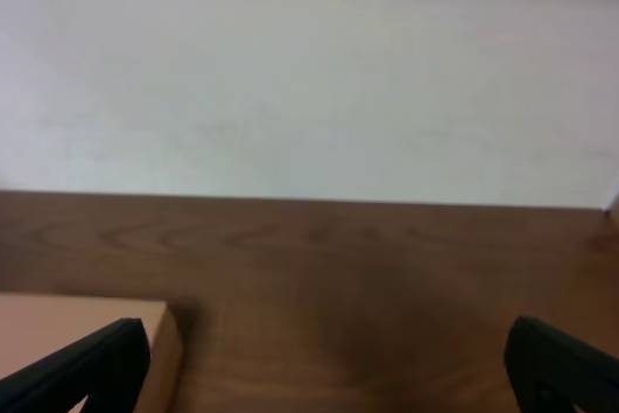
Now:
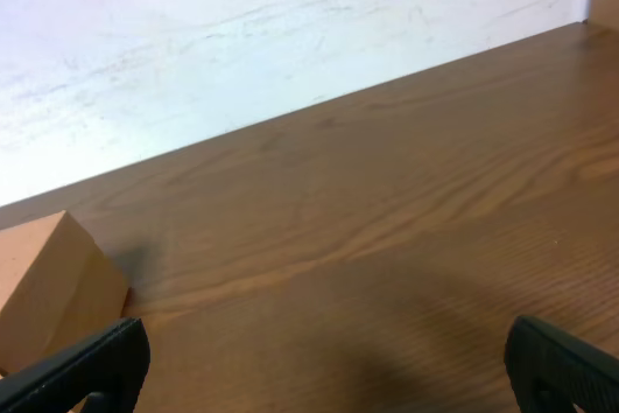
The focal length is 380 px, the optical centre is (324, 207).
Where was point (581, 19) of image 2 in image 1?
[605, 207]
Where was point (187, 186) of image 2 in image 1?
[240, 252]
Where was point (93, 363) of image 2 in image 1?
on the gripper
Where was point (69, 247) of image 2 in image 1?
[161, 335]
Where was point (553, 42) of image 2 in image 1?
[574, 226]
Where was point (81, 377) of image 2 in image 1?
on the gripper
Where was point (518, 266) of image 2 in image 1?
out of view
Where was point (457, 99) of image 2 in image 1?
[480, 259]
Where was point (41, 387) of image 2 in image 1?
on the gripper
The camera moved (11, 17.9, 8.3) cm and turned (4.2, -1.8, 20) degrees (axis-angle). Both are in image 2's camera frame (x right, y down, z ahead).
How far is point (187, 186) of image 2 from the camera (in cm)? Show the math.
Match in image 1: (240, 252)
Lens distortion: small
Without the rotation = (240, 252) rotated by (-4.2, 1.8, -20) degrees = (277, 304)
Shift in y = 304 - 186 = 118 px
Pixels from centre = 304 - 207 = 97 px
Depth = (focal length * move down - pixels from centre * move ahead) / shift = (380 * 17.9 - 97 * 8.3) / 118 = (6802 - 805.1) / 118 = 5996.9 / 118 = 50.8 cm
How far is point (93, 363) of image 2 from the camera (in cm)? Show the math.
Match in image 1: it moves with the camera, so can't triangulate
Depth: about 7.5 cm
